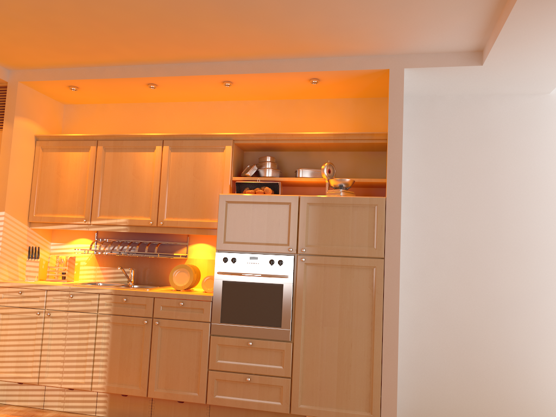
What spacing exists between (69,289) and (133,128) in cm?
155

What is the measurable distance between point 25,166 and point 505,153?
154 inches

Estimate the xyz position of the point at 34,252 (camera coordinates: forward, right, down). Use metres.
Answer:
(4.07, -2.06, 0.37)

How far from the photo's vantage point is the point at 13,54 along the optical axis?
3.67 m

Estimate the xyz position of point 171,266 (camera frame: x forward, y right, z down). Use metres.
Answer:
(4.18, -0.92, 0.50)

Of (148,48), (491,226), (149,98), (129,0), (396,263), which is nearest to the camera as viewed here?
(129,0)

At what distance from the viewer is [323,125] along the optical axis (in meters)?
4.03

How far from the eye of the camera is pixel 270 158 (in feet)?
12.8

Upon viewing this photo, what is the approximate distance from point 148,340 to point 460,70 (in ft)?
9.63

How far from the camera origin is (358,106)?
13.1 feet

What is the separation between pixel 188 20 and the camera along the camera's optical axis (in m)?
3.01

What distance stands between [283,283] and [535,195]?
202 centimetres

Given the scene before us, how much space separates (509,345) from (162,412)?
260 cm

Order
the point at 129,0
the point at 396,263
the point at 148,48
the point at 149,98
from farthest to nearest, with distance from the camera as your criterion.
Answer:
1. the point at 149,98
2. the point at 148,48
3. the point at 396,263
4. the point at 129,0

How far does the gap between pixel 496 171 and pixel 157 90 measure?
2.81 m

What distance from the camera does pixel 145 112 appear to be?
4.39 m

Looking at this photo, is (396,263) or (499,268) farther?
(499,268)

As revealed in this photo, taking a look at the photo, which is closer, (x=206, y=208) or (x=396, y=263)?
(x=396, y=263)

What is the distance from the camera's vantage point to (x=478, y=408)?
356cm

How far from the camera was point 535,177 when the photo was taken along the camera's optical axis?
3653 mm

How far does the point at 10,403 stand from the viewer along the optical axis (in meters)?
3.79

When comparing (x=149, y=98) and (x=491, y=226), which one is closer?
(x=491, y=226)

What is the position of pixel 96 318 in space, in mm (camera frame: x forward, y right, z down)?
(3627, -1364, 832)
